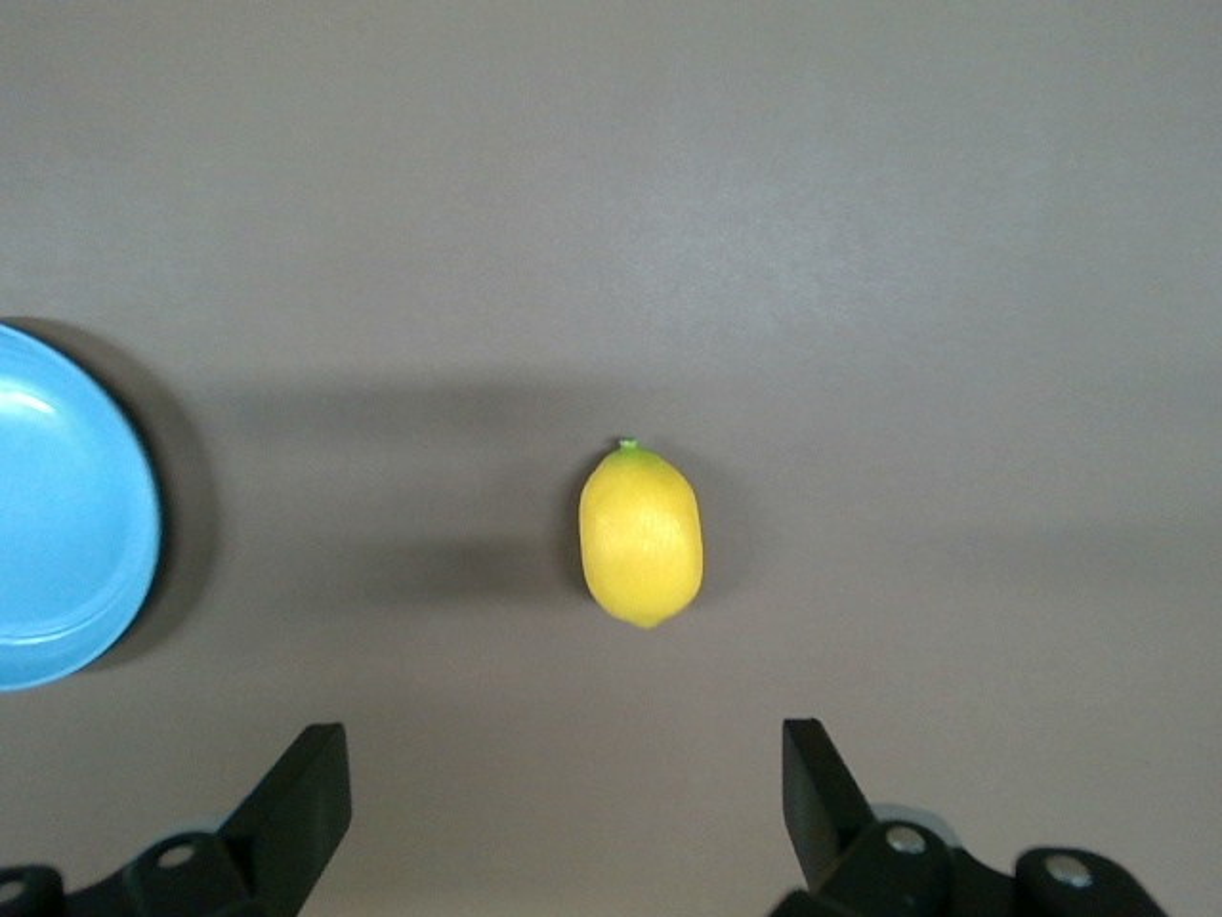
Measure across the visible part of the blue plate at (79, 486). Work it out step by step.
Real span ≈ 15.7 cm
Opposite edges: (80, 369), (80, 667)
Span in the image = 667 - 369 = 298 px
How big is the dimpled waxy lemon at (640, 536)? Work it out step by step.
Real span ≈ 9.2 cm
Opposite edges: (634, 441), (647, 628)
Span in the image = sqrt((647 - 634)^2 + (628 - 441)^2) = 187 px
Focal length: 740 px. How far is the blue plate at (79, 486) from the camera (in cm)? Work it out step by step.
Depth = focal length * real span / span in the image = 740 * 15.7 / 298 = 39.0 cm
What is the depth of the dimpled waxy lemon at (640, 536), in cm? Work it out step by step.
Depth = focal length * real span / span in the image = 740 * 9.2 / 187 = 36.4 cm
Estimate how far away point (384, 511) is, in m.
0.398
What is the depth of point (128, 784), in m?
0.429
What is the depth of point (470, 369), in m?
0.383
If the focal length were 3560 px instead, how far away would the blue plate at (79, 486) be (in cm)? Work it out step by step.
Depth = focal length * real span / span in the image = 3560 * 15.7 / 298 = 187.6 cm
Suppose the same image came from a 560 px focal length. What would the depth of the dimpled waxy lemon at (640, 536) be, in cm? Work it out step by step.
Depth = focal length * real span / span in the image = 560 * 9.2 / 187 = 27.6 cm
